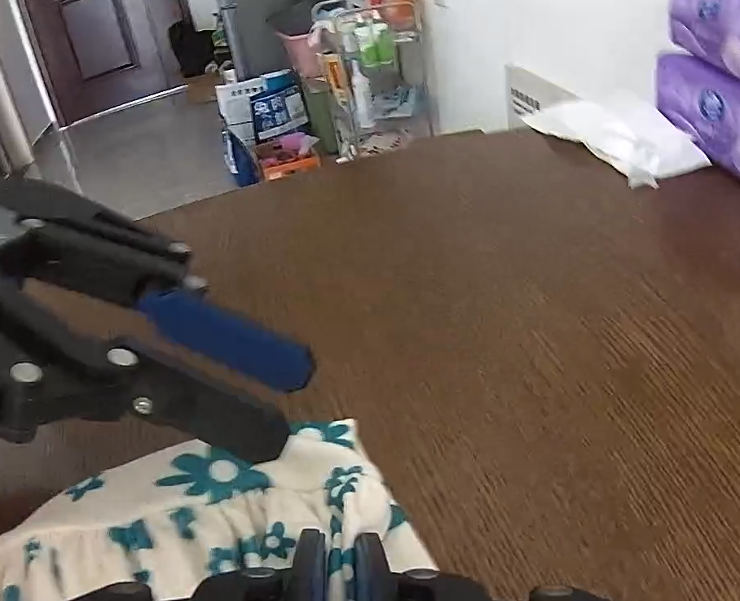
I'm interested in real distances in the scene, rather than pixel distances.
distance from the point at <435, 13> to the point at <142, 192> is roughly 1.70 meters
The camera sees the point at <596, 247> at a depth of 0.31 meters.
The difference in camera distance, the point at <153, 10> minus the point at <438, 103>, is 2.00 meters.
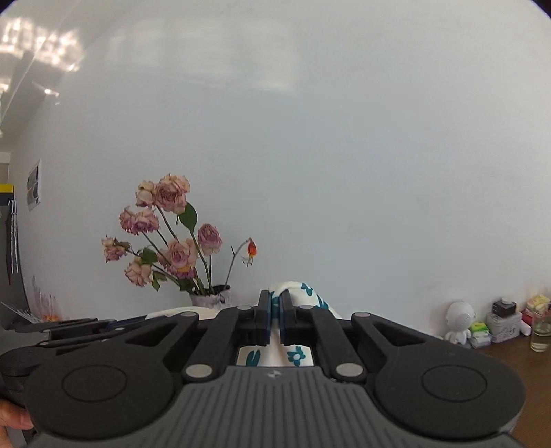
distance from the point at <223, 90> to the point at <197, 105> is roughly 0.10 meters
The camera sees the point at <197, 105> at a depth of 0.76 meters.
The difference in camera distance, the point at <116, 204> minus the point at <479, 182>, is 0.39 meters.
